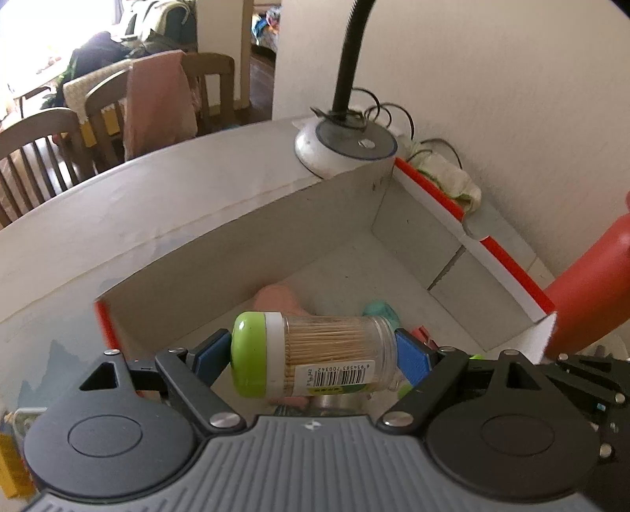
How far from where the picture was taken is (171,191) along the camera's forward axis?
0.348 m

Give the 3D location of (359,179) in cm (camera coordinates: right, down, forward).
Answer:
(4.2, -7.3, 25.0)

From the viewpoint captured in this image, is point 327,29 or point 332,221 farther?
point 327,29

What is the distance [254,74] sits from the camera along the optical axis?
2.335 m

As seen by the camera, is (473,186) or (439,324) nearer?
(439,324)

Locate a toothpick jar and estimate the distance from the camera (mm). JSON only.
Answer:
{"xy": [315, 356], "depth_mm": 120}

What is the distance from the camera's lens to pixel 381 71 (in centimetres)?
53.8

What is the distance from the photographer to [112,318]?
0.504 feet

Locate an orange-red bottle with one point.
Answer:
(582, 291)

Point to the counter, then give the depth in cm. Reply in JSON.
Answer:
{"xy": [165, 197], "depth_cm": 34.1}

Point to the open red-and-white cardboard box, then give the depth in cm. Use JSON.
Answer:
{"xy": [507, 271], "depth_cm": 20.7}

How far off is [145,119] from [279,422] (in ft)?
2.867

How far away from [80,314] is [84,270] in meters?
0.056

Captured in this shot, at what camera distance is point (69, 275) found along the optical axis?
0.850ft

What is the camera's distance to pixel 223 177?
14.65 inches

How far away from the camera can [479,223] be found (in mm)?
389

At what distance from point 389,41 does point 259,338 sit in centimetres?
63.6

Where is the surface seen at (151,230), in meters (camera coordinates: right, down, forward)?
(-0.188, -0.038, 0.310)

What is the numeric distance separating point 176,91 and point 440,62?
2.222 ft

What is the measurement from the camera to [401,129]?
1.775 feet

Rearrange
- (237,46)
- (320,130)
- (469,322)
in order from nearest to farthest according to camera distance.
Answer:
(469,322), (320,130), (237,46)
